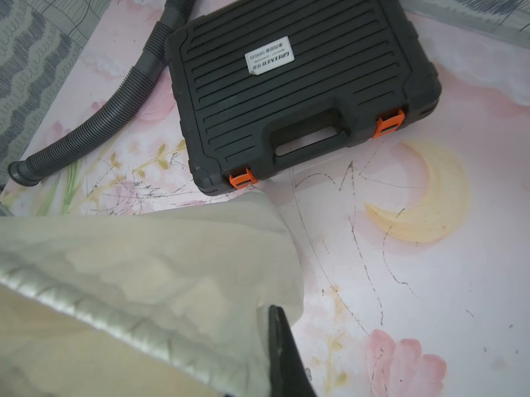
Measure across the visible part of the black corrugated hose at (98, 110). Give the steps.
Actual size ≈ 47.5 cm
Edges: (28, 185), (188, 17)
Apparent size = √((188 - 28)² + (185 - 17)²) = 232 px
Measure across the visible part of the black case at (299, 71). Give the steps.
Actual size ≈ 35.6 cm
Edges: (180, 116), (414, 29)
Apparent size = √((414 - 180)² + (116 - 29)²) = 250 px
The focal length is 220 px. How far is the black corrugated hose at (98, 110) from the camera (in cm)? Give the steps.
Depth = focal length · actual size / apparent size = 220 · 47.5 / 232 = 45.0 cm
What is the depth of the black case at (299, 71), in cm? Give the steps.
Depth = focal length · actual size / apparent size = 220 · 35.6 / 250 = 31.3 cm
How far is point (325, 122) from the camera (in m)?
0.354
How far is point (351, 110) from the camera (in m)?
0.303
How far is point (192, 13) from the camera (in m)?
0.477
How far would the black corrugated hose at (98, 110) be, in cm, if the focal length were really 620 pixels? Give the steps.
Depth = focal length · actual size / apparent size = 620 · 47.5 / 232 = 126.9 cm
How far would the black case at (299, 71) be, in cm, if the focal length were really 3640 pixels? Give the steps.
Depth = focal length · actual size / apparent size = 3640 · 35.6 / 250 = 518.3 cm
